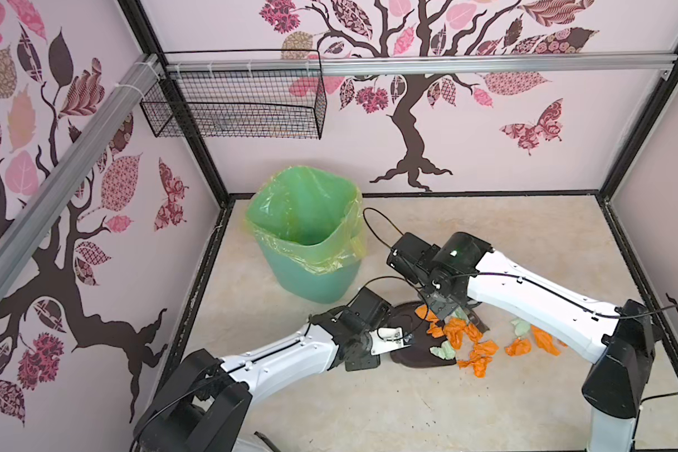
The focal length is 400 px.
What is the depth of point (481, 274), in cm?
53.0
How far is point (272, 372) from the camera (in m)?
0.50
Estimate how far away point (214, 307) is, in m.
0.99
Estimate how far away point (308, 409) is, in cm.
85.2
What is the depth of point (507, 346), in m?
0.92
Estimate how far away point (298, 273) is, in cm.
83.1
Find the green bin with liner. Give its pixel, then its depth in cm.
(307, 224), 107.5 cm
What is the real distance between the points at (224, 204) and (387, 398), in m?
0.78
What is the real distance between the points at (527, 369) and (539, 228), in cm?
43.8
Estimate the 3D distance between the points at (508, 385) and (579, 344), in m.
0.44
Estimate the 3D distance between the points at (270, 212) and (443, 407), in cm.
56.4
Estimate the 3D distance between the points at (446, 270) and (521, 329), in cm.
48.9
